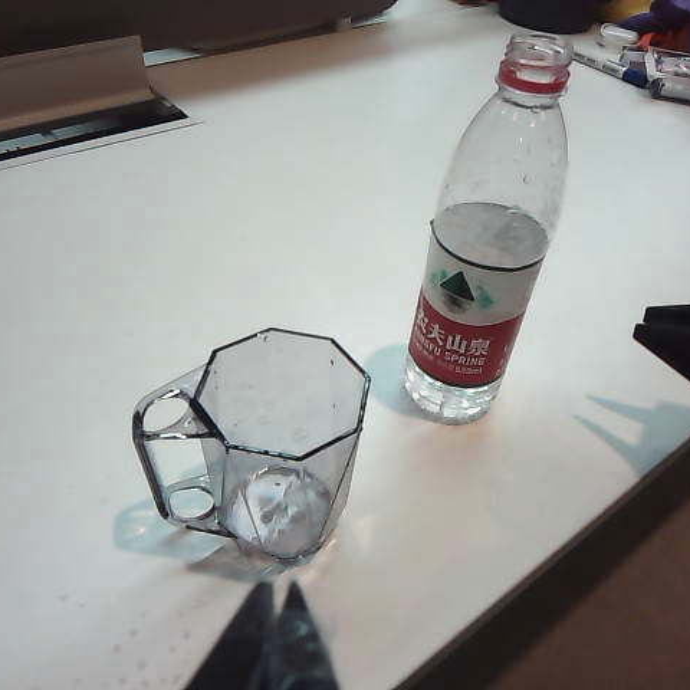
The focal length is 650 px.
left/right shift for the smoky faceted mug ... left: 3 cm
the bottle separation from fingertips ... 26 cm
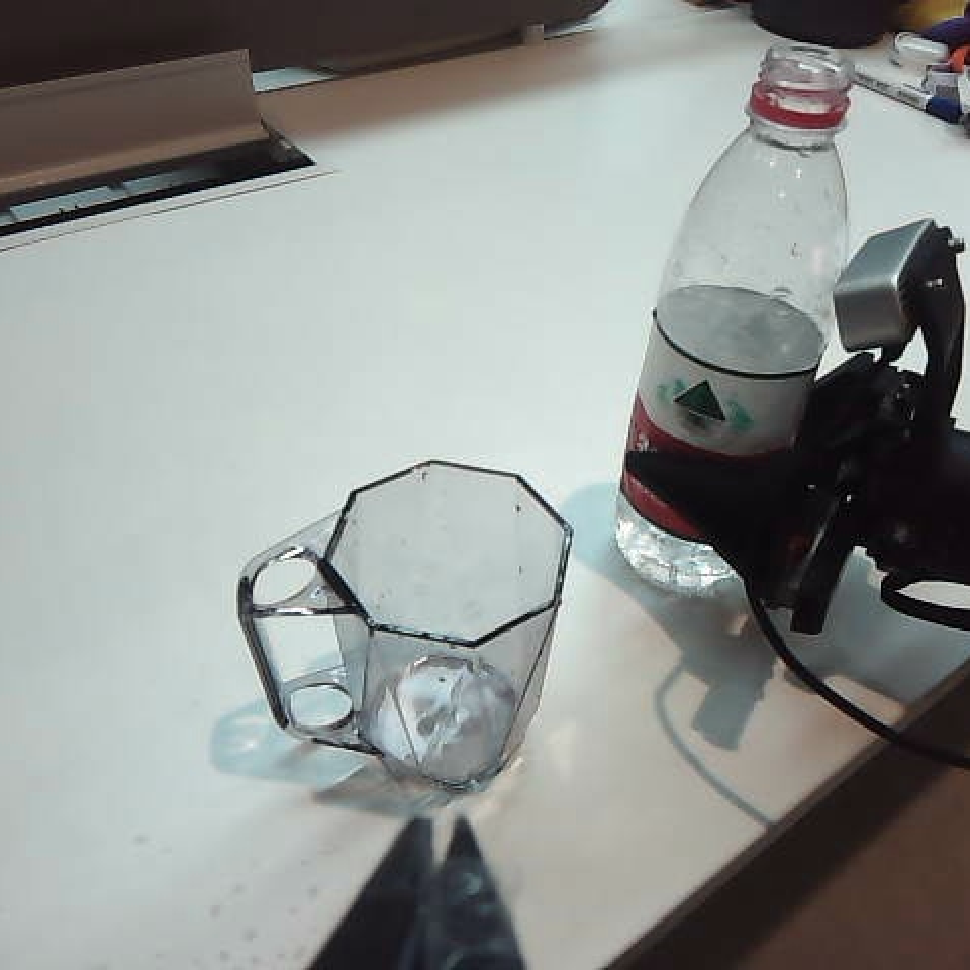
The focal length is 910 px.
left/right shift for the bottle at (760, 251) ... right: 9 cm
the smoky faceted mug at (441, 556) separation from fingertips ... 24 cm
